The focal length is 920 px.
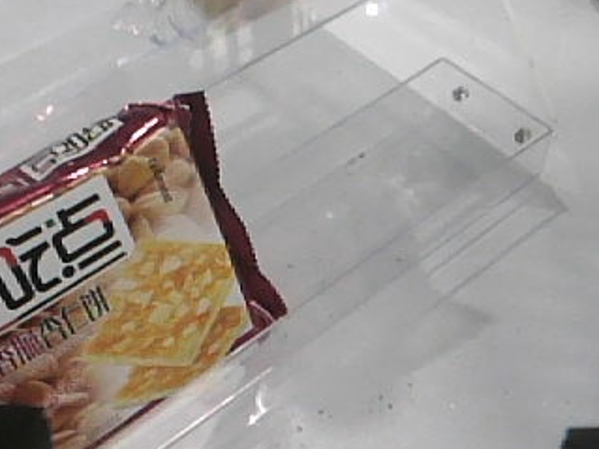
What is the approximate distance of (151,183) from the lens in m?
0.336

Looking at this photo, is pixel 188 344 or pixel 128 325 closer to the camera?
pixel 128 325

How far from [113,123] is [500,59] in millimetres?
283

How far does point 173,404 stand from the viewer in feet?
1.276

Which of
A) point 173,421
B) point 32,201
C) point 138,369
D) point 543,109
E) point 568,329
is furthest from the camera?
point 543,109

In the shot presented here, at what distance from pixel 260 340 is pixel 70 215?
4.62 inches

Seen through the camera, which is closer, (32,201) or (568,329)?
(32,201)

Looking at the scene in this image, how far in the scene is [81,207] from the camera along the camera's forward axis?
1.053 ft

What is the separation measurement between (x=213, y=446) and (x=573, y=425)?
156 millimetres

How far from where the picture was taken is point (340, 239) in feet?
1.502

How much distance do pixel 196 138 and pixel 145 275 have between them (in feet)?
0.180

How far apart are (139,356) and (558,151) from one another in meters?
0.258

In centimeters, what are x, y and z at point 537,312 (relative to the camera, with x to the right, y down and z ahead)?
(11.1, 4.1, 42.5)

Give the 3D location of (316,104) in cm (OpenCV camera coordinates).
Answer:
(1.0, -6.8, 52.6)

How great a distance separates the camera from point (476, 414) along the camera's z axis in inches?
15.40

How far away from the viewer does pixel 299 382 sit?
40.4 cm

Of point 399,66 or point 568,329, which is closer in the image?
point 568,329

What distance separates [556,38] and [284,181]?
19.5cm

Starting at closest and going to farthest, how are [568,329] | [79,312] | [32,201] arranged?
[32,201]
[79,312]
[568,329]

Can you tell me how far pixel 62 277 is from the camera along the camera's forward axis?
0.325 m

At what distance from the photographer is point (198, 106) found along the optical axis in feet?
1.134

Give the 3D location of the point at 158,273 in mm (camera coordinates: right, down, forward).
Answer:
(-53, 19, 350)

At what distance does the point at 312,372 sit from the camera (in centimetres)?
40.8
